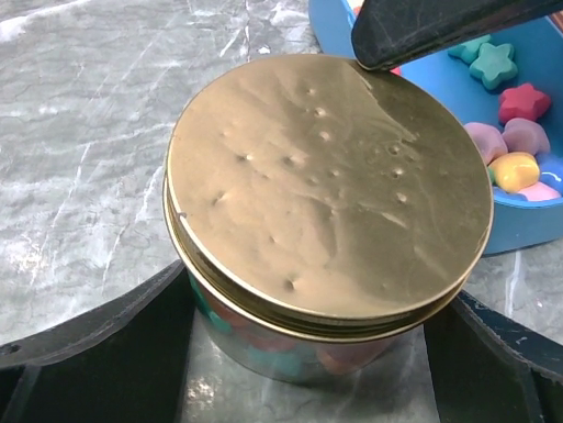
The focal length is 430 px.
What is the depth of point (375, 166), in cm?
10.8
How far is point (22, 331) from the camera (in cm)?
13.7
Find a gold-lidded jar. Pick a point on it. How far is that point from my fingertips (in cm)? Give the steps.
Where the fingertips would meet: at (312, 280), depth: about 14.9 cm
Gold-lidded jar: at (327, 193), depth: about 10.1 cm
Ahead = object depth - fingertip depth = 10.1 - 14.9 = -4.8 cm
Right of the fingertips: about 0.5 cm
Down from the fingertips: about -2.6 cm
Total distance = sqrt(ahead^2 + right^2 + down^2) = sqrt((-4.8)^2 + 0.5^2 + (-2.6)^2) = 5.5 cm
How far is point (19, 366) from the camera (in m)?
0.065
